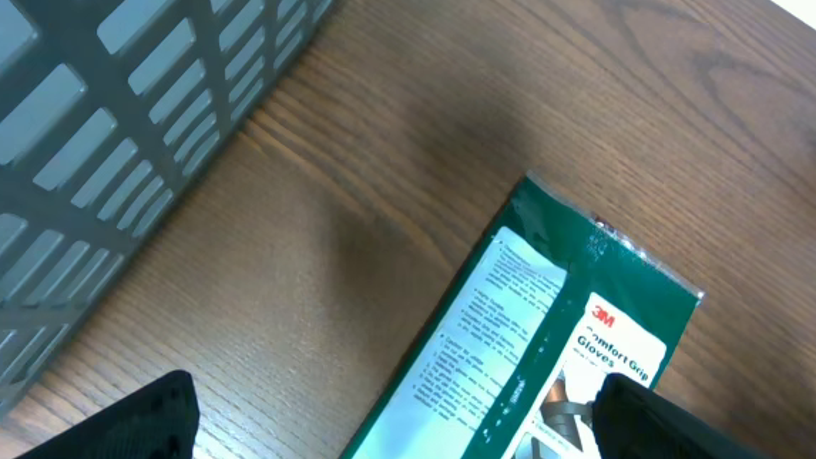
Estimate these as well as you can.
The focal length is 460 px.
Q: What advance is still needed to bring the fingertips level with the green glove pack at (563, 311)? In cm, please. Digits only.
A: 16.0
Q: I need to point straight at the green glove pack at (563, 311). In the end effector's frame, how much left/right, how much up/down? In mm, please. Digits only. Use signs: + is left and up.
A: -103, -93
